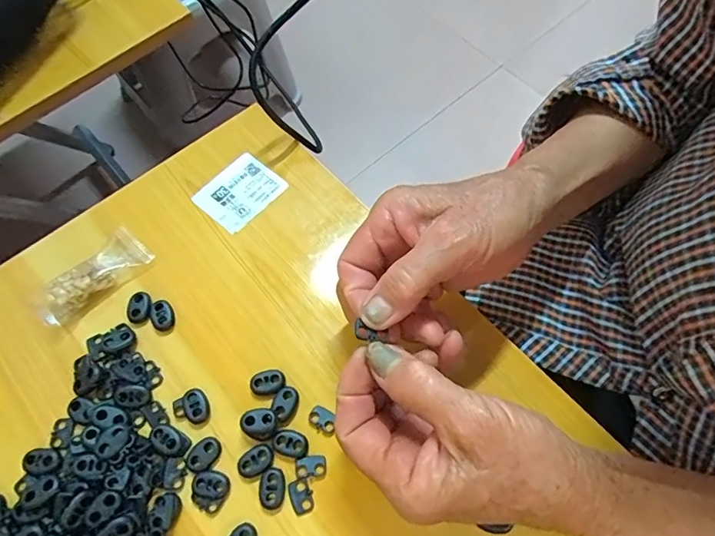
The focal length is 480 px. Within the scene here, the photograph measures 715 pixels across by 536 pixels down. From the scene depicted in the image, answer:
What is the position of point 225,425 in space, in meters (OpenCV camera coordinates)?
(-0.081, 0.098, 0.295)

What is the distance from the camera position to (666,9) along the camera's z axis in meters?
0.311

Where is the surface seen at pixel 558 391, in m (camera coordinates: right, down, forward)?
(0.130, 0.080, 0.308)

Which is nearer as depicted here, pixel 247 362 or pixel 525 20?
pixel 247 362

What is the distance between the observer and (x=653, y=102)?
1.043 feet

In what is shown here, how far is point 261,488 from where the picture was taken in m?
0.279

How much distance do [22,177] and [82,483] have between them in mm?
816

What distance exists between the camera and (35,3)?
1.390ft

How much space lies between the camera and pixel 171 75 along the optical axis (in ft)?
3.224

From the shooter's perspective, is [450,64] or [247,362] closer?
[247,362]

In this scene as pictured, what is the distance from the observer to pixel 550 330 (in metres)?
0.345

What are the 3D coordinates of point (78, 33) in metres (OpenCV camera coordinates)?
(-0.265, -0.223, 0.454)

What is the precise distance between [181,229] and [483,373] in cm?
23.8

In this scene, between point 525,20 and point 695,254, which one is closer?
point 695,254

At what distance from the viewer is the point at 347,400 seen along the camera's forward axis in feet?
0.783

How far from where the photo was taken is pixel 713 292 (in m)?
0.259

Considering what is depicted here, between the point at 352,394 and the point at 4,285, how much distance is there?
274 millimetres

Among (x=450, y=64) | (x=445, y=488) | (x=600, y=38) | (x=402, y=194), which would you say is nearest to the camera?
(x=445, y=488)

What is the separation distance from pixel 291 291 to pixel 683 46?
0.990ft

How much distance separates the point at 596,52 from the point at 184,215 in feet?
6.649

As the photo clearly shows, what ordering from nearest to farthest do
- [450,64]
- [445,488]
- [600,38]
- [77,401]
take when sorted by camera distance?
[445,488]
[77,401]
[450,64]
[600,38]

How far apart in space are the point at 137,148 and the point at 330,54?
0.616 meters

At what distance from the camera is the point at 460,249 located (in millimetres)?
233
